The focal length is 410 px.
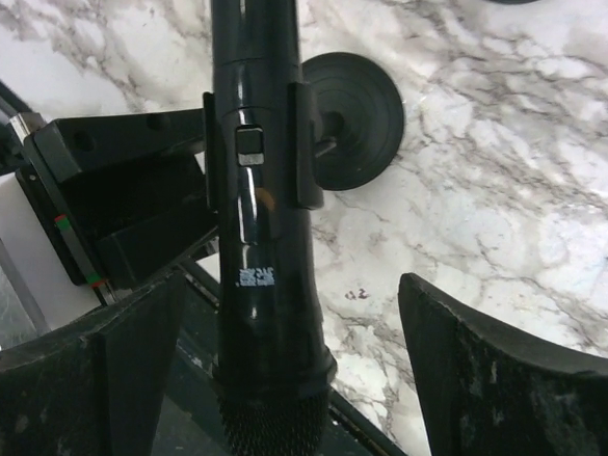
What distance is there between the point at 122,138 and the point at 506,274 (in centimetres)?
30.3

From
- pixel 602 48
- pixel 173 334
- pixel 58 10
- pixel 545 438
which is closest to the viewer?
pixel 545 438

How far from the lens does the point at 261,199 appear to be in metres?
0.140

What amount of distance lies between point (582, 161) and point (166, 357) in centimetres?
32.0

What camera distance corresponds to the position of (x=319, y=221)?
37.2 cm

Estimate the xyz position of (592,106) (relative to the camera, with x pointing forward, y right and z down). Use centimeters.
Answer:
(29.4, 21.2, -8.9)

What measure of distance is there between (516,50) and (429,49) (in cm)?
6.3

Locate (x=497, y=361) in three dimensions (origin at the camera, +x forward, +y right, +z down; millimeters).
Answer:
(71, 34, 24)

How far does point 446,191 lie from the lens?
335 millimetres

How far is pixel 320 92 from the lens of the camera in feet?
1.115

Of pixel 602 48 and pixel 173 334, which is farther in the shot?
pixel 602 48

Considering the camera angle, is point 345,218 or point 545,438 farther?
point 345,218

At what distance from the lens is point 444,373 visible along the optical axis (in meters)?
0.100

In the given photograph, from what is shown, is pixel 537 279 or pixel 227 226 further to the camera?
pixel 537 279

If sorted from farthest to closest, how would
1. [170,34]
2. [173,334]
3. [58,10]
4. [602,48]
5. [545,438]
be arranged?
[58,10]
[170,34]
[602,48]
[173,334]
[545,438]

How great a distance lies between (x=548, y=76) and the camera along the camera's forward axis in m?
0.299

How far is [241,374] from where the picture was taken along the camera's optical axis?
0.133 metres

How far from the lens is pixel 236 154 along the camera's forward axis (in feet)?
0.471

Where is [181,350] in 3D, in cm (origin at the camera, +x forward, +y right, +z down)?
(44.1, -13.3, 13.3)

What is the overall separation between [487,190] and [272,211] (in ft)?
0.803

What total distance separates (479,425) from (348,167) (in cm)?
28.2

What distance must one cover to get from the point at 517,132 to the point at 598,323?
6.48 inches

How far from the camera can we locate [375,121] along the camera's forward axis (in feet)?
1.085
